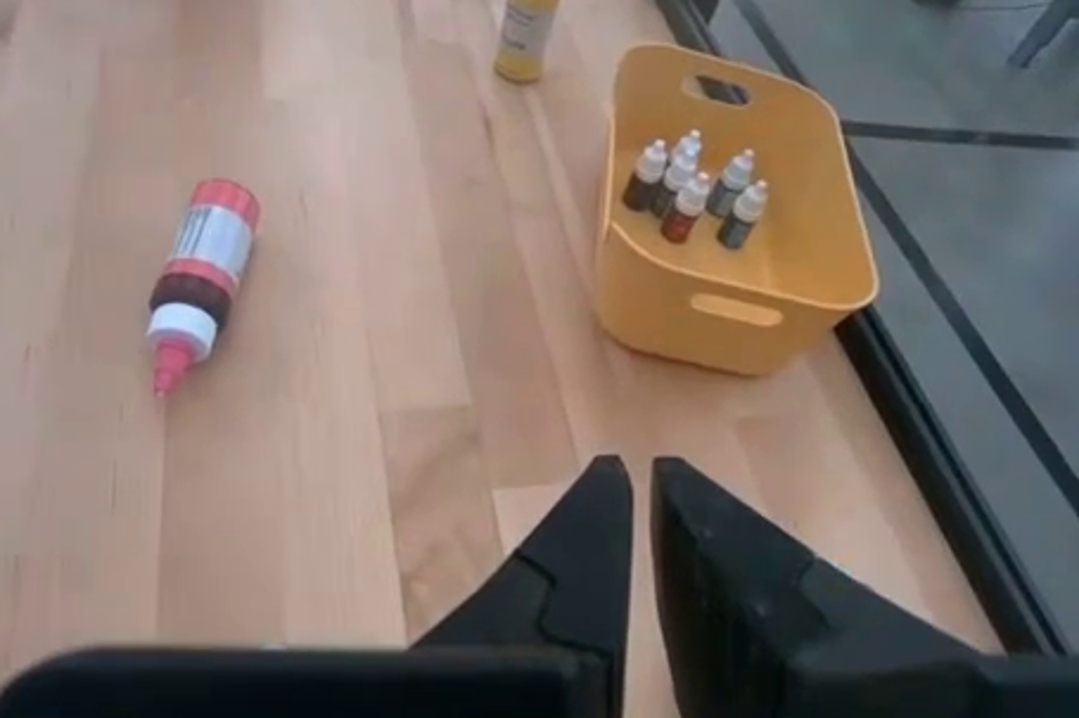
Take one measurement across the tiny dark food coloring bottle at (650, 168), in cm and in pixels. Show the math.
Real size: about 4.6 cm
Opposite edges: (633, 208), (662, 141)
Apparent size = sqrt((662 - 633)^2 + (208 - 141)^2) = 73 px
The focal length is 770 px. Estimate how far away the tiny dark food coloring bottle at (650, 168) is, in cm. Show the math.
Depth = focal length * real size / apparent size = 770 * 4.6 / 73 = 48.5 cm
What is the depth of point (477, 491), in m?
0.360
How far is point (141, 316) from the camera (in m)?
0.371
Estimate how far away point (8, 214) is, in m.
0.387
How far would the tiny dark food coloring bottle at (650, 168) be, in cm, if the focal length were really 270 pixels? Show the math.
Depth = focal length * real size / apparent size = 270 * 4.6 / 73 = 17.0 cm
